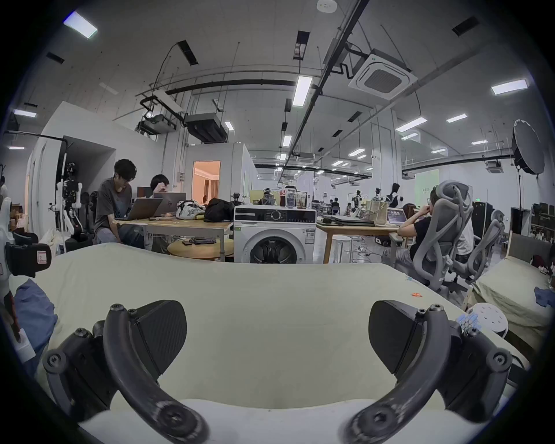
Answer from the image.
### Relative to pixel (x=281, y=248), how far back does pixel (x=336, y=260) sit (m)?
1.04

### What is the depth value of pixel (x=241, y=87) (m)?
4.50

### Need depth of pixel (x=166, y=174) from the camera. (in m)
4.79

